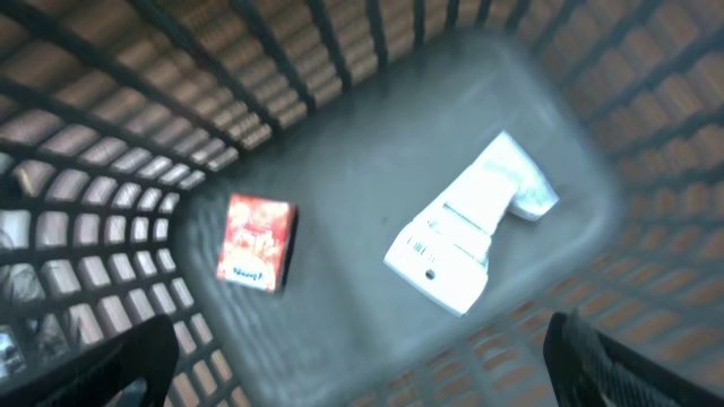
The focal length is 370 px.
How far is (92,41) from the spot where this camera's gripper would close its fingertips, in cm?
16.7

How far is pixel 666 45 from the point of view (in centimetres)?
20.7

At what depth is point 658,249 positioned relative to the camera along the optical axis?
24.5 cm

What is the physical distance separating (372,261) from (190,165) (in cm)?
17.2

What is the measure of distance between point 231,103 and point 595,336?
0.243m

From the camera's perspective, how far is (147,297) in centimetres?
28.0

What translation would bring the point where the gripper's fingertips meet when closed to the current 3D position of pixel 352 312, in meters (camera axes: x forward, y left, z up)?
(0.227, 0.008, -0.062)

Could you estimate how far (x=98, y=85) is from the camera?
18.0cm

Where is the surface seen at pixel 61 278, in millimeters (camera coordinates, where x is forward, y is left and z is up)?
(228, 190, -47)

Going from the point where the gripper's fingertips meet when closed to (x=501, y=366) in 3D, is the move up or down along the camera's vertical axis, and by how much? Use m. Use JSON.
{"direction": "down", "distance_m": 0.068}

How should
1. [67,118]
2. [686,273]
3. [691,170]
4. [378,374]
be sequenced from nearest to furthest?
1. [67,118]
2. [686,273]
3. [691,170]
4. [378,374]

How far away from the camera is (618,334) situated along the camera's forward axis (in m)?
0.194

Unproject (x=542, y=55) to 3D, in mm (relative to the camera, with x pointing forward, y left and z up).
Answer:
(300, -148, 122)

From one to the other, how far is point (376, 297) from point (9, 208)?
0.828 feet

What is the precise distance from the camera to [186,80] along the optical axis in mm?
208

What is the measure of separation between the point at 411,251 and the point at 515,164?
113mm

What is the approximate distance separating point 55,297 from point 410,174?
26.5cm

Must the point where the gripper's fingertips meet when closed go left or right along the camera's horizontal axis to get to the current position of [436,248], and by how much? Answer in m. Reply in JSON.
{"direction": "right", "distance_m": 0.061}

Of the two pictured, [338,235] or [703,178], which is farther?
[338,235]

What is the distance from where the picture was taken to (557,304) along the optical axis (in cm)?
26.1

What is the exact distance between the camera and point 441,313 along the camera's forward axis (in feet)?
1.028

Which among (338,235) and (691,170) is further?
(338,235)

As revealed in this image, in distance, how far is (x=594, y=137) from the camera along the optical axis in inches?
11.54

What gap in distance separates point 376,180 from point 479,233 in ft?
0.328

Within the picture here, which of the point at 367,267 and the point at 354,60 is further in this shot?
the point at 367,267

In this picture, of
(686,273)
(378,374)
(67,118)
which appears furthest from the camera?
(378,374)

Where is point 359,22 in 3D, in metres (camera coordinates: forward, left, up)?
(0.242, 0.003, 0.121)
